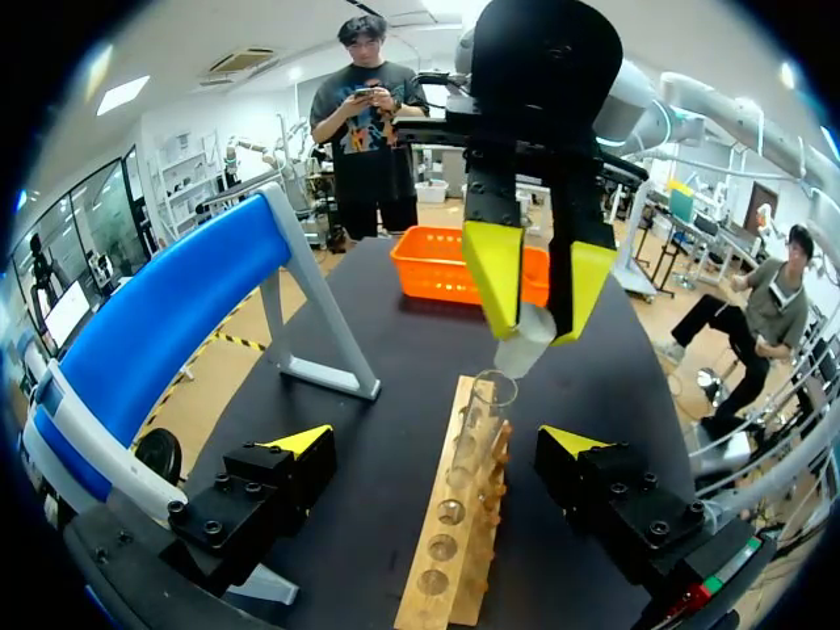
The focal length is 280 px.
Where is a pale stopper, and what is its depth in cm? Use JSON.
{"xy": [523, 349], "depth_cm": 9.5}
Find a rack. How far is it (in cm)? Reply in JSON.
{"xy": [446, 565], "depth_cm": 14.5}
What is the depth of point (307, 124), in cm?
237.7
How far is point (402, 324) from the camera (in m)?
0.465
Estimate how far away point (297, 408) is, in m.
0.337
